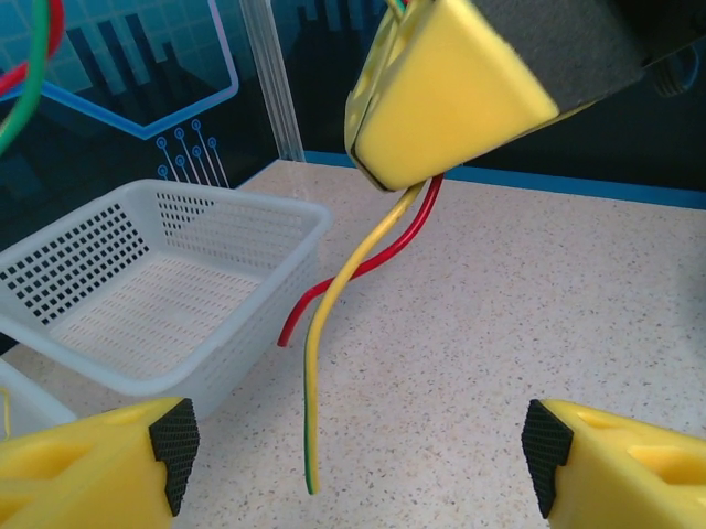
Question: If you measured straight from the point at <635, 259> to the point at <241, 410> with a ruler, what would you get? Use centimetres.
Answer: 44.9

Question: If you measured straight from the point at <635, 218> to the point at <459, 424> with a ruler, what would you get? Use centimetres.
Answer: 37.2

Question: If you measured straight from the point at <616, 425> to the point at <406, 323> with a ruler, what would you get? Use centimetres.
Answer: 37.9

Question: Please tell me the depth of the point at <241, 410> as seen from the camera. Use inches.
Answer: 15.6

